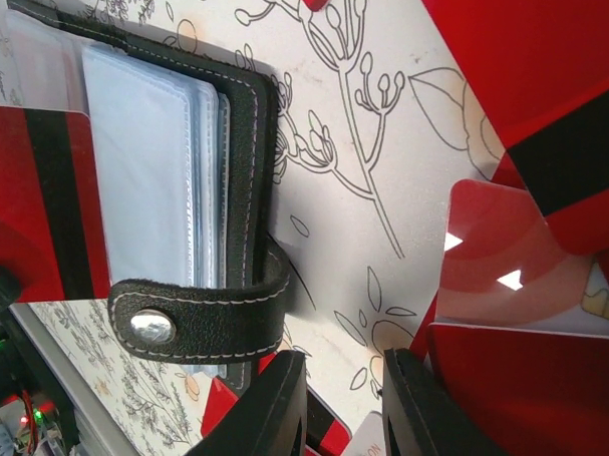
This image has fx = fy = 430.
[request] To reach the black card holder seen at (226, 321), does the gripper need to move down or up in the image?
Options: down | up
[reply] up
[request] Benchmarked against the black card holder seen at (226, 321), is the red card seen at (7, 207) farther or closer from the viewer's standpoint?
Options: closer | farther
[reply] farther
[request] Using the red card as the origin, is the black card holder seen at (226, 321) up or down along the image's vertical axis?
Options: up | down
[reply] down
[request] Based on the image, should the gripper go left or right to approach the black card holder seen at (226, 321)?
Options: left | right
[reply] left
